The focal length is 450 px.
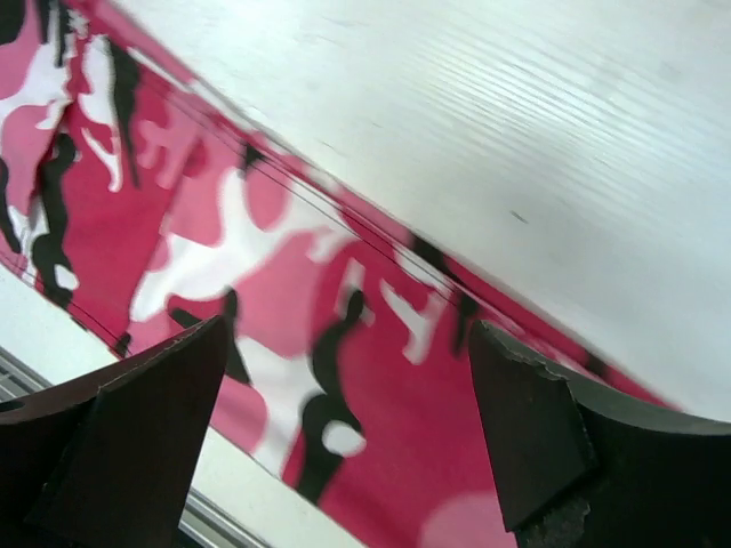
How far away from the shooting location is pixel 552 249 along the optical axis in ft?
0.713

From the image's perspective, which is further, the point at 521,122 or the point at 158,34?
the point at 158,34

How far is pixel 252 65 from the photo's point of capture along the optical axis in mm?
246

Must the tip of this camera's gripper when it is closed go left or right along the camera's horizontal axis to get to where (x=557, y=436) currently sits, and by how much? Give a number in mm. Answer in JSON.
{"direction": "right", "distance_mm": 42}

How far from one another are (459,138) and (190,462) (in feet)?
0.593

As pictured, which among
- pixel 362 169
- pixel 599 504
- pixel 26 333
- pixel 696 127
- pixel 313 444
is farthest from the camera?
pixel 26 333

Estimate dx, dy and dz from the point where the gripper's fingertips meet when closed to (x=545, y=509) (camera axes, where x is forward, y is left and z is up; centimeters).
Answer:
(-6.2, -4.2, -2.8)

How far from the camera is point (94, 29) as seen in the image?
27.4 cm

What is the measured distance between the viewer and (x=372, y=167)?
23.7 centimetres

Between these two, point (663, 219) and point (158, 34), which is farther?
point (158, 34)

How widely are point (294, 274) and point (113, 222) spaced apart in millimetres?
140

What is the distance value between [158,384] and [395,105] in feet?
0.586

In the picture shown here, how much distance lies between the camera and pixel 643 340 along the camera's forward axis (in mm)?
214

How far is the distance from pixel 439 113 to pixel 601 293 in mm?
118

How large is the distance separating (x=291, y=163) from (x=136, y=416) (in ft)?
0.614

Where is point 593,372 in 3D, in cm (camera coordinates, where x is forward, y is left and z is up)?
(22.5, -11.5, -4.7)

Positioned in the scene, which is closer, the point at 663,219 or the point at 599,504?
the point at 599,504

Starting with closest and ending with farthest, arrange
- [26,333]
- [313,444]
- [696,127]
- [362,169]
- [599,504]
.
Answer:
[599,504] → [696,127] → [362,169] → [313,444] → [26,333]

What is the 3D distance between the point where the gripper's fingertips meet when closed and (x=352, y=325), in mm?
117

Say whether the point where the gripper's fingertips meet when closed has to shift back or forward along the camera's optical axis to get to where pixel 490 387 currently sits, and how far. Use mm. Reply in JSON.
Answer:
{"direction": "back", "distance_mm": 24}

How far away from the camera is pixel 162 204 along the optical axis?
0.954ft

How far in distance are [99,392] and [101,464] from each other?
1.3cm

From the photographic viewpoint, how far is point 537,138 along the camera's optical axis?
20.7cm

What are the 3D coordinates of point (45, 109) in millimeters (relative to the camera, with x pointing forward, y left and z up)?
(303, 220, 118)

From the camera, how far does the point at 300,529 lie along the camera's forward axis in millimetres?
325

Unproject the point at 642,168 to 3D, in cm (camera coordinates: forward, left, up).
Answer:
(19.6, -12.2, 5.0)

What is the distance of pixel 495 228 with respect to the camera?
224 millimetres
